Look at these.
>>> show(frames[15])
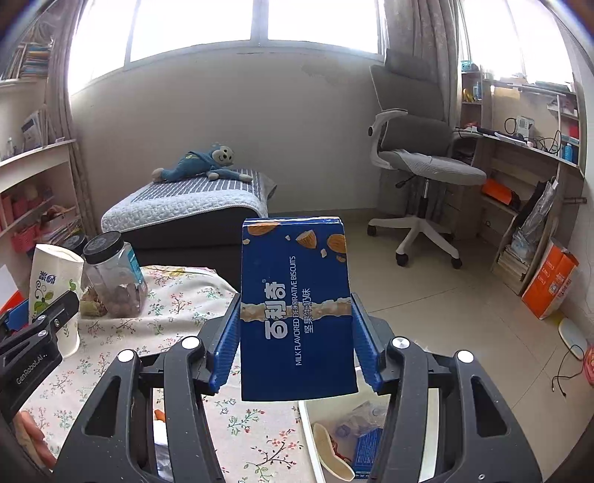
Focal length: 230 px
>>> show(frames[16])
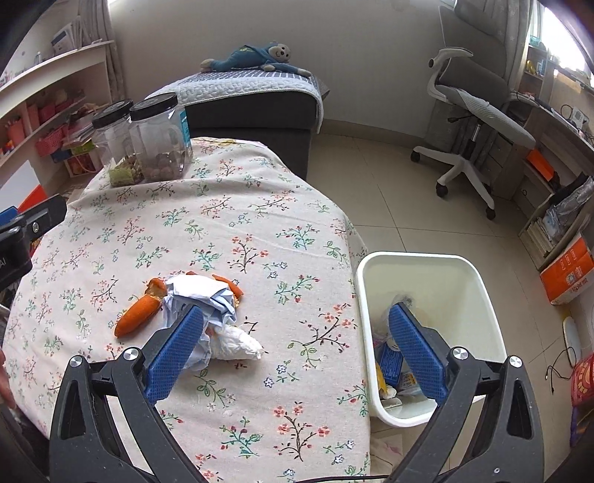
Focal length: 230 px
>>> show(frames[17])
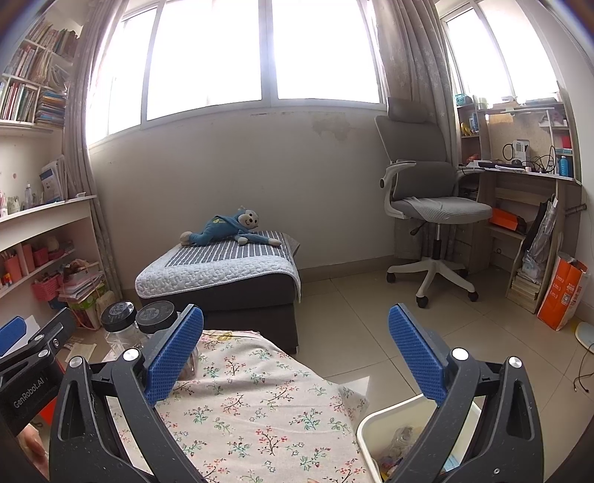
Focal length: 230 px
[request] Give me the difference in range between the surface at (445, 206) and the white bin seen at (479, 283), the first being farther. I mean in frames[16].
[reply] 57.9 cm.
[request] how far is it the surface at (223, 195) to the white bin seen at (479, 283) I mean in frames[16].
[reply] 43.9 cm.
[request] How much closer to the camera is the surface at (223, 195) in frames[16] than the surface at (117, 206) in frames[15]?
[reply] 24.8 cm.
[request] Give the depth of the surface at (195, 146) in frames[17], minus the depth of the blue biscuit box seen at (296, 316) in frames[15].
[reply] 99.5 cm.
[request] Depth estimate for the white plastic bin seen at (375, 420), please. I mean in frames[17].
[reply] 28.5 cm.
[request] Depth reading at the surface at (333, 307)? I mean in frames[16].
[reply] 24.2 cm.
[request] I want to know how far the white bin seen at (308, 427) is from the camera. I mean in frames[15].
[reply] 21.4 cm.
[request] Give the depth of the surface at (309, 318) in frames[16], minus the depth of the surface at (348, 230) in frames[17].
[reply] -114.9 cm.
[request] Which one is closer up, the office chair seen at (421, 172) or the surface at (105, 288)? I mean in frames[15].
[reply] The surface at (105, 288).
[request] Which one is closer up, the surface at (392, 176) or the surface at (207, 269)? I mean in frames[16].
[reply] The surface at (207, 269).
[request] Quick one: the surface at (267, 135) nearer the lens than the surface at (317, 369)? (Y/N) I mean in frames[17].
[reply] N.
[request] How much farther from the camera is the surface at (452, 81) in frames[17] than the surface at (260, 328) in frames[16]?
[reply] 85.0 cm.
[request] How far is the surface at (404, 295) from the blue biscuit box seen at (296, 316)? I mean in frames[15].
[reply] 84.8 cm.
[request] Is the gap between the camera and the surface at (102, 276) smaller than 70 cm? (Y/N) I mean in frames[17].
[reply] N.
